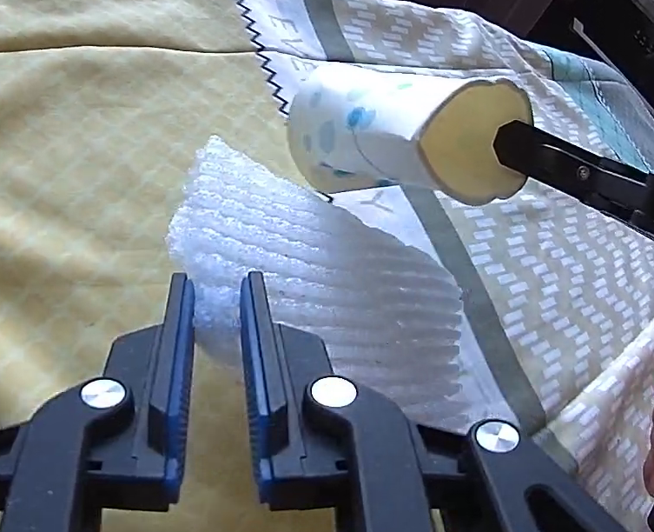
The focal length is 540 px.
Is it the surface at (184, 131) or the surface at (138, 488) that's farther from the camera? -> surface at (184, 131)
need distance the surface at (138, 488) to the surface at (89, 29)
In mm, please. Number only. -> 221
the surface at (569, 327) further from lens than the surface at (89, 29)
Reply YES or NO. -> YES
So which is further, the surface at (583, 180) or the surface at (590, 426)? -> surface at (590, 426)
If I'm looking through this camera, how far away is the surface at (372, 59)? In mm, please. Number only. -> 324
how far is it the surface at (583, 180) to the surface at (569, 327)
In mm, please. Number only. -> 126
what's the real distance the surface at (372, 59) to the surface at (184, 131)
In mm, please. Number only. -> 157
